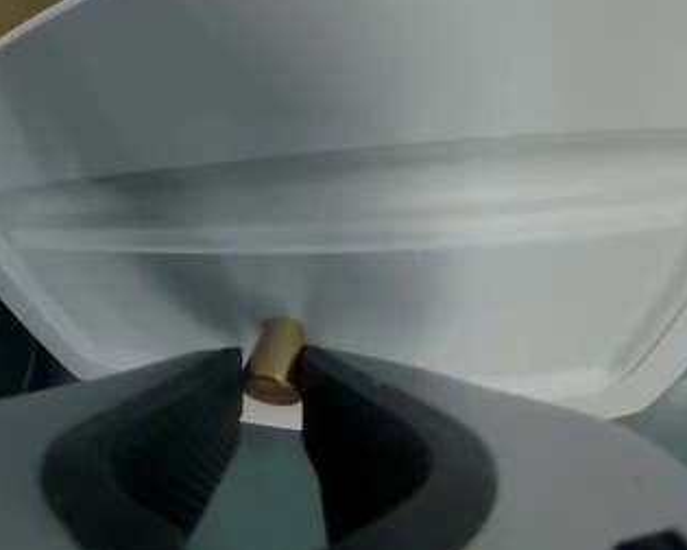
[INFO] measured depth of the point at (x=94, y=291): 4.6 inches.
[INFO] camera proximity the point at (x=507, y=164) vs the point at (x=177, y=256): The point at (x=507, y=164).
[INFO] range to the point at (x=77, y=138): 3.0 inches.
